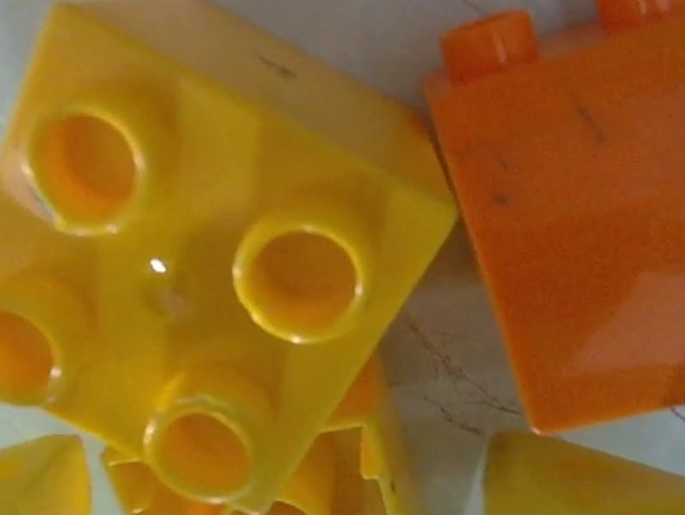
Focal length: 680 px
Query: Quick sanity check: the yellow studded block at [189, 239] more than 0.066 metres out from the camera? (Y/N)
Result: N
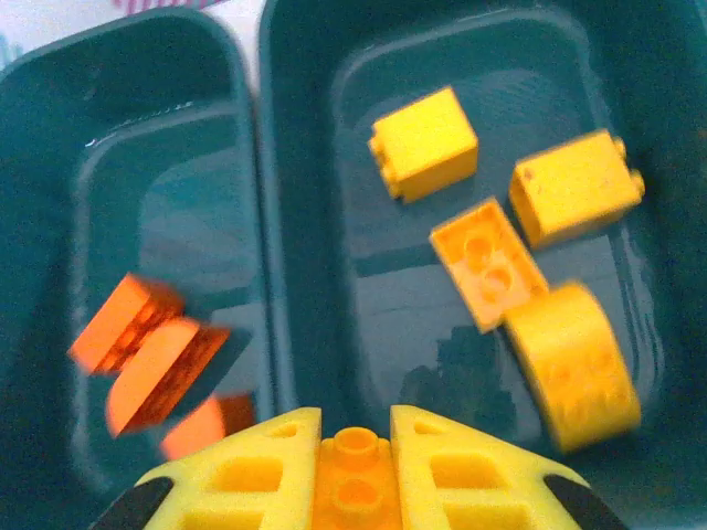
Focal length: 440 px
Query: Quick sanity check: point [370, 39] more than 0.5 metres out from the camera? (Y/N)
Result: N
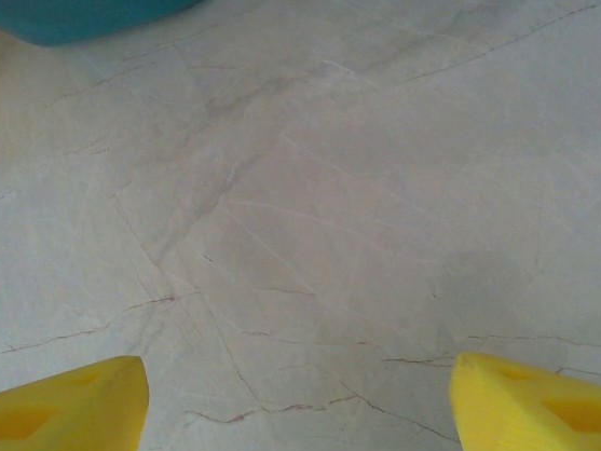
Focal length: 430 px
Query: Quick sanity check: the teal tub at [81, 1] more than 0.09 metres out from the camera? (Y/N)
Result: Y
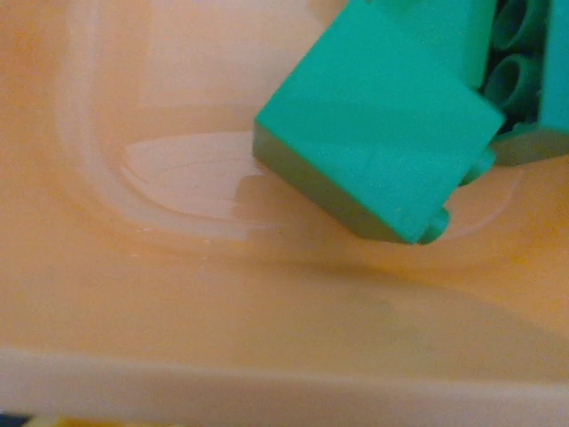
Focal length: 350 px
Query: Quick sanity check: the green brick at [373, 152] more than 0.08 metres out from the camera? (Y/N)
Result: N
